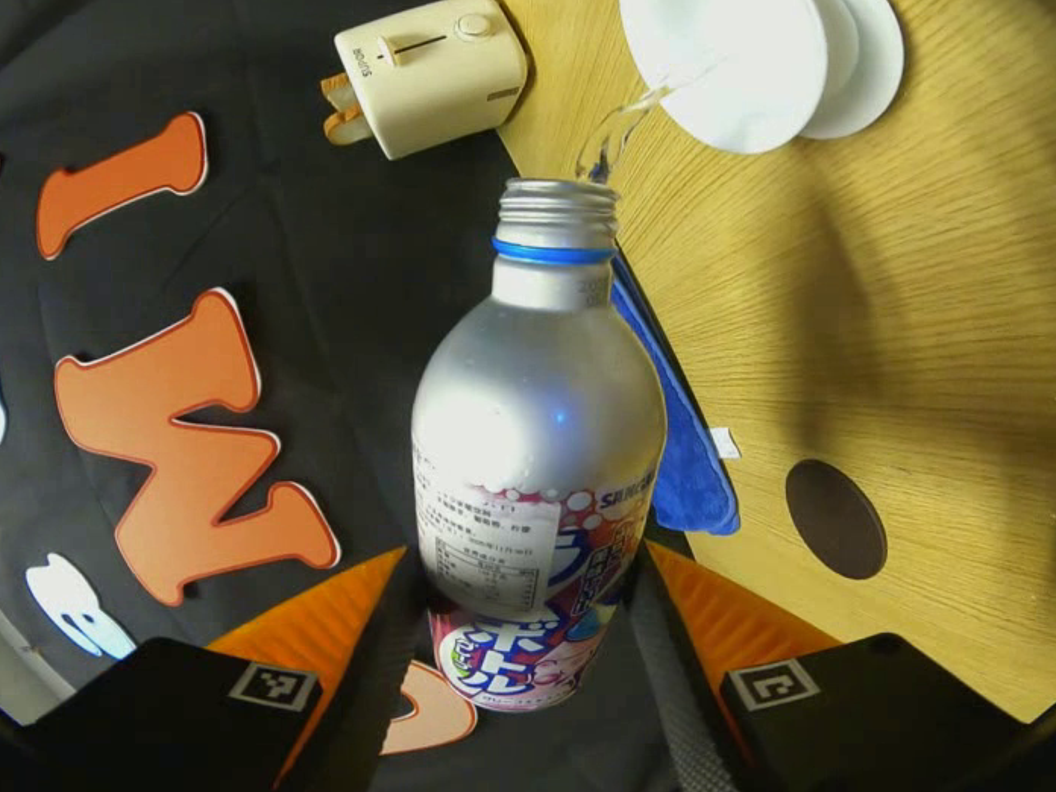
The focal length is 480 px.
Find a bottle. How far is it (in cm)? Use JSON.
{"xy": [540, 401], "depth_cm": 8.8}
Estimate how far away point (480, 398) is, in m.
0.09
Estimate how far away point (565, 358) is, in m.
0.09
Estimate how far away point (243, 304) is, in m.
0.51
